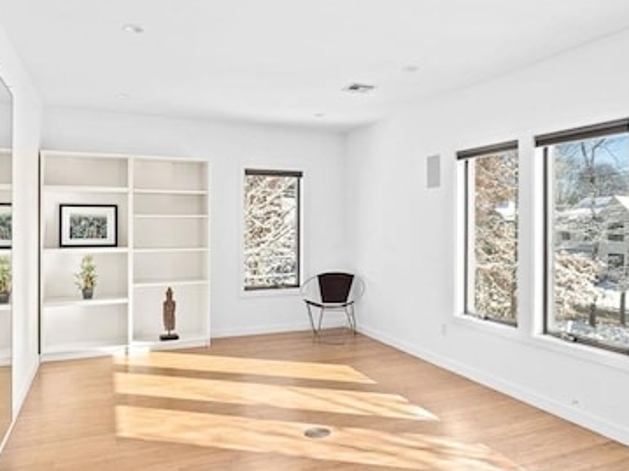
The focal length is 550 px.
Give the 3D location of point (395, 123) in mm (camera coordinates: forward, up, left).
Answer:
(5991, 1238, -892)

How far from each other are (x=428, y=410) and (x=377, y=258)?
257cm

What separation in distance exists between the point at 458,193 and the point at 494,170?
0.43 m

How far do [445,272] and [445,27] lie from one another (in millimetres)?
2475

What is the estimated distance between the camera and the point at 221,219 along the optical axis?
6.54 meters

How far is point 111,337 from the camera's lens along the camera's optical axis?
19.7 feet

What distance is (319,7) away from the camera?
3094 mm

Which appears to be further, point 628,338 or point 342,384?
point 342,384

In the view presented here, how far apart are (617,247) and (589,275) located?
0.31 metres

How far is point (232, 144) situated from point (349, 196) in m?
1.63

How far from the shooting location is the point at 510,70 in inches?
168

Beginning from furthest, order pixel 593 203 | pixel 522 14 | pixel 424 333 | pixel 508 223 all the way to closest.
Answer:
pixel 424 333 > pixel 508 223 > pixel 593 203 > pixel 522 14

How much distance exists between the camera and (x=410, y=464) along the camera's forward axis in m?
3.19

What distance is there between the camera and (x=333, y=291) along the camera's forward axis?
22.2 feet

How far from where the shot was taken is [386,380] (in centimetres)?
483

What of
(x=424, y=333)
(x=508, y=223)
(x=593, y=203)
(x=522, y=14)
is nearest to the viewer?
(x=522, y=14)

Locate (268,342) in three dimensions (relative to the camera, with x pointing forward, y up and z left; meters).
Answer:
(6.31, -1.21, 0.51)

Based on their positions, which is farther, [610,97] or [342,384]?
[342,384]

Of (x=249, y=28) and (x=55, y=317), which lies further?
(x=55, y=317)

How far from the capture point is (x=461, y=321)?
194 inches

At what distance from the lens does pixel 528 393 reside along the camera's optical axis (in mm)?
4190

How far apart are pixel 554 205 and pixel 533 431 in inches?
64.7

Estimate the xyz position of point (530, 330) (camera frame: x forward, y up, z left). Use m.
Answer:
(4.19, -0.72, -1.66)
